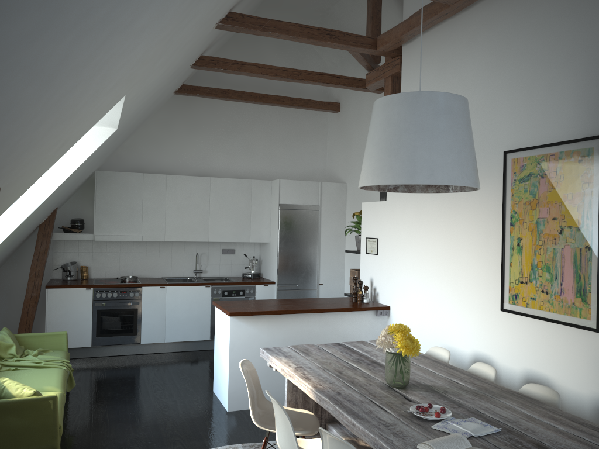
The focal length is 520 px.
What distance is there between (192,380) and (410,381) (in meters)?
3.19

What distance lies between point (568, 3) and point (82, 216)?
6.13 metres

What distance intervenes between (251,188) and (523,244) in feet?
14.7

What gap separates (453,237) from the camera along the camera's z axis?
440cm

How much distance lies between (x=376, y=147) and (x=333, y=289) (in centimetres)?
495

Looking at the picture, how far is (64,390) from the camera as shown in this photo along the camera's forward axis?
13.1 ft

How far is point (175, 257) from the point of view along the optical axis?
24.7 ft

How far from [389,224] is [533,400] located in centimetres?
269

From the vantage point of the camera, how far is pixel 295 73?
630 centimetres

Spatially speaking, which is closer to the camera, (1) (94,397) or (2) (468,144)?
(2) (468,144)

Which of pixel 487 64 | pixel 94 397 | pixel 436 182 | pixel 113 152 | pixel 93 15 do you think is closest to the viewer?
pixel 93 15

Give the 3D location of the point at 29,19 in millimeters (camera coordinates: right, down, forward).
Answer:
(-647, -491, 1243)

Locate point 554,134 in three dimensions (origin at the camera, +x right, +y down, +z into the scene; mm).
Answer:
(1695, -601, 3452)

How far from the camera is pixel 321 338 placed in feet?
16.7

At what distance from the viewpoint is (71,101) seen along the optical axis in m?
2.33

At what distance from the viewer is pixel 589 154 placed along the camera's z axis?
3.16 meters

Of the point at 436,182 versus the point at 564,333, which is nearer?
the point at 436,182

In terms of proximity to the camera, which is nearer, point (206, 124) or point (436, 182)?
point (436, 182)

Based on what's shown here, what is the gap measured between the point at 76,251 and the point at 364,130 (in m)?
4.27

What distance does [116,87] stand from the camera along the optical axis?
302 cm

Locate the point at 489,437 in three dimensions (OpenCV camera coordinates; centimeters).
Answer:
(86, 97, 235)

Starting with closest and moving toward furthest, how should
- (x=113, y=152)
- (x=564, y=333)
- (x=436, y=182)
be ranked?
1. (x=436, y=182)
2. (x=564, y=333)
3. (x=113, y=152)

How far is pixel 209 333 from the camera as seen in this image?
697 cm
